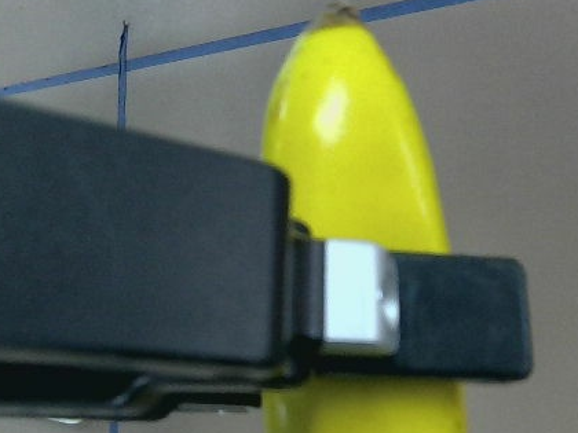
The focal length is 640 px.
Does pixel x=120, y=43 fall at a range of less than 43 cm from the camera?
no
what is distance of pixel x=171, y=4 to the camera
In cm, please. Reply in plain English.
The distance from the camera to pixel x=171, y=4 is 55 cm.
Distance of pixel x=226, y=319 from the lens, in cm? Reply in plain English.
In camera coordinates, pixel x=226, y=319 has a depth of 8 cm.
